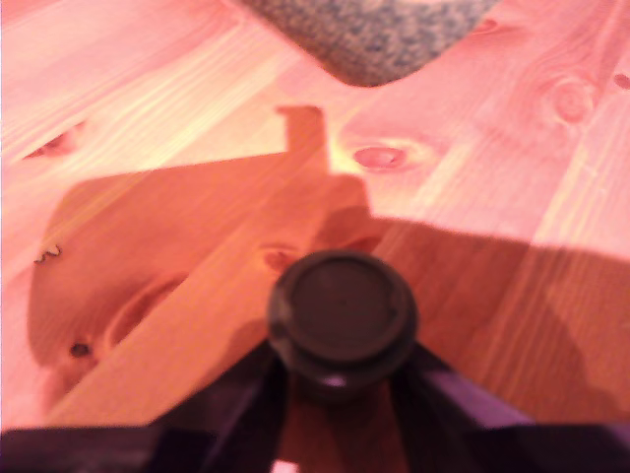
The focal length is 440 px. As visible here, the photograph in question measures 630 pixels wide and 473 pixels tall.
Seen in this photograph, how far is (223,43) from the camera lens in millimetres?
240

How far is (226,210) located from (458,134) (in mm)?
111

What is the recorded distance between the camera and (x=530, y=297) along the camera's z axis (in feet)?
0.518

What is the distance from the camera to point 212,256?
6.33 inches

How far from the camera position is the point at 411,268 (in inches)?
6.37

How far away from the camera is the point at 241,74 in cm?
22.6

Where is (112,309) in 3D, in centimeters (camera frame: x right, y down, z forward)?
(-7.0, 2.1, 14.7)

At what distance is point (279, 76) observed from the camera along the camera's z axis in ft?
0.742

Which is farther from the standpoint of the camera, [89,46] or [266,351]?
[89,46]

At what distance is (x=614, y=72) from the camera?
24.3 centimetres

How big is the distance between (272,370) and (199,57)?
0.613ft

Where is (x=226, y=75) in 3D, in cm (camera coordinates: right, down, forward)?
(-5.0, -8.6, 22.5)

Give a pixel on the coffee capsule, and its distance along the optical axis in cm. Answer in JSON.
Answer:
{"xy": [341, 312], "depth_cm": 10.1}

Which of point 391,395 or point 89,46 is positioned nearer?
point 391,395

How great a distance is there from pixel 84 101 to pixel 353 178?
13.1cm

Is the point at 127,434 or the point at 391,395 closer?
the point at 127,434

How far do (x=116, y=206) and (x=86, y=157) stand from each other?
3.2 centimetres

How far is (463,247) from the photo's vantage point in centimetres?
16.8

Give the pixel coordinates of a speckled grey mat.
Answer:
[373,35]
